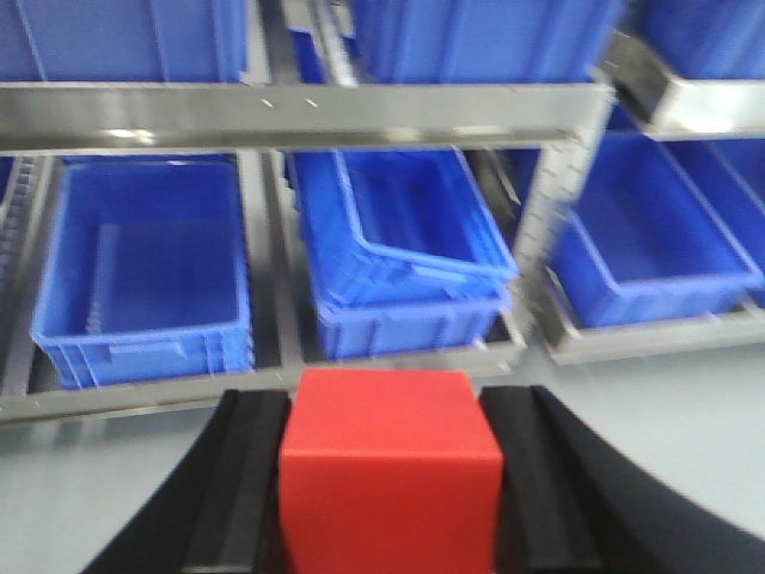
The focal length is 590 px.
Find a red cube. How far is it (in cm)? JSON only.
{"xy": [391, 471], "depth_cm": 8.8}
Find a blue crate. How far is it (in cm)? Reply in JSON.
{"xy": [141, 299], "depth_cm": 115.7}
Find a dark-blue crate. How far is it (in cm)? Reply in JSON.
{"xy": [708, 38], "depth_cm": 87.7}
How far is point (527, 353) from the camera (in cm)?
146.2
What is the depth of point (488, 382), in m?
1.309
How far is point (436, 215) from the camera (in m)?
1.288
